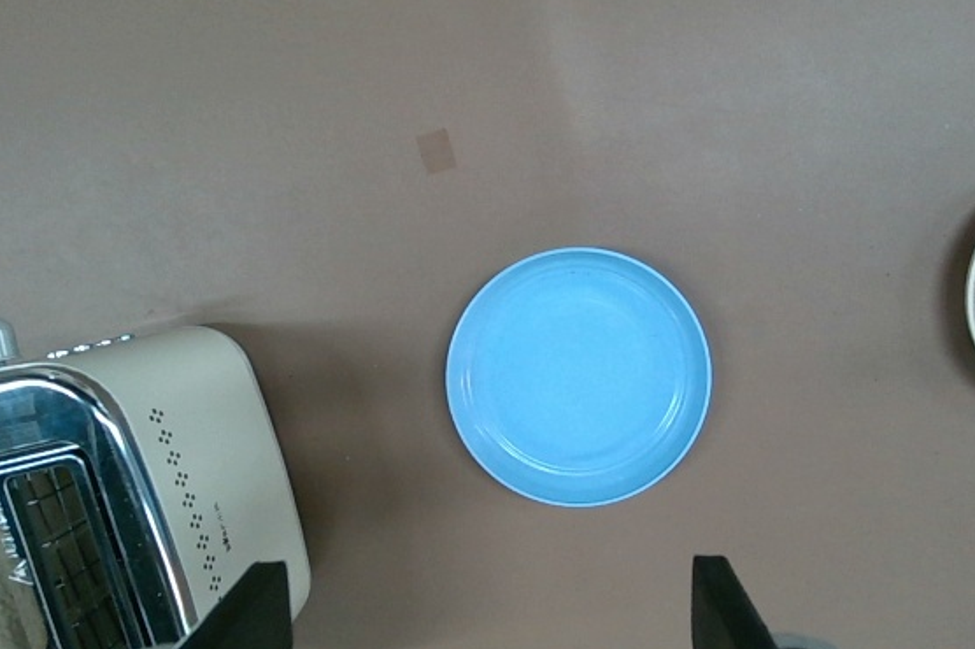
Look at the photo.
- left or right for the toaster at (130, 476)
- Looks like left.
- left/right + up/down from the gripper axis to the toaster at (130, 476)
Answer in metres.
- Move the gripper 0.207 m left and 0.040 m down.
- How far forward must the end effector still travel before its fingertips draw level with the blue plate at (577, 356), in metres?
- Something like 0.360 m.
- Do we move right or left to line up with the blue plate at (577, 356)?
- Right, judging by the image.
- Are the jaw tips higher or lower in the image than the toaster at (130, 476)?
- In the image, the jaw tips appear lower than the toaster at (130, 476).
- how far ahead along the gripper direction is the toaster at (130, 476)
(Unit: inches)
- 7.5 in or so.
